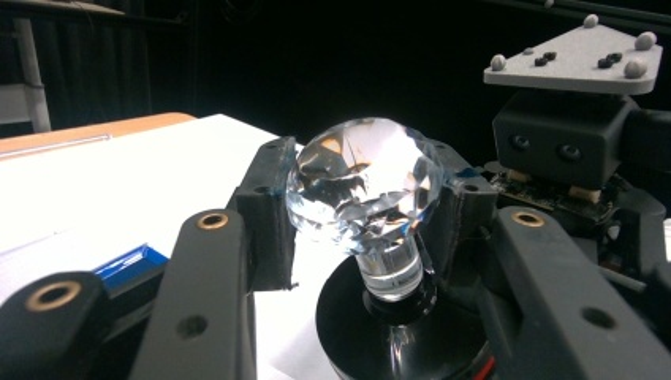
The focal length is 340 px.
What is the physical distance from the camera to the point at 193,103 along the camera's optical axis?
1.28 meters

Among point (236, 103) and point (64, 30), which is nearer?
point (236, 103)

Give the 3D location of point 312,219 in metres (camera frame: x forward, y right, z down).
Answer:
(0.083, -0.006, 0.007)

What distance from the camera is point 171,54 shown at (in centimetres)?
126.9

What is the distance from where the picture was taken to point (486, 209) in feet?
0.25

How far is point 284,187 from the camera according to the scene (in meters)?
0.09

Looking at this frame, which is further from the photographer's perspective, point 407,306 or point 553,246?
point 407,306

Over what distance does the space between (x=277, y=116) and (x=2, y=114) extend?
1214 millimetres

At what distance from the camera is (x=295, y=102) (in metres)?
1.02

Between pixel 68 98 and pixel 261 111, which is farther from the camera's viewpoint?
pixel 68 98

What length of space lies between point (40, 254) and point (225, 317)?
0.28 m

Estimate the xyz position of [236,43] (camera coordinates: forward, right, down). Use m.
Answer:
(1.127, -0.327, -0.484)

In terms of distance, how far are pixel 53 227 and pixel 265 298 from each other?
182 millimetres

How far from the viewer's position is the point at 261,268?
0.273 ft

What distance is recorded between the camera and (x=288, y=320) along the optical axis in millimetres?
239

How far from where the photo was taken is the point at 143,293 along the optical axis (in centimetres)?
6.9

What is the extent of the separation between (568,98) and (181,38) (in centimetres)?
136.2
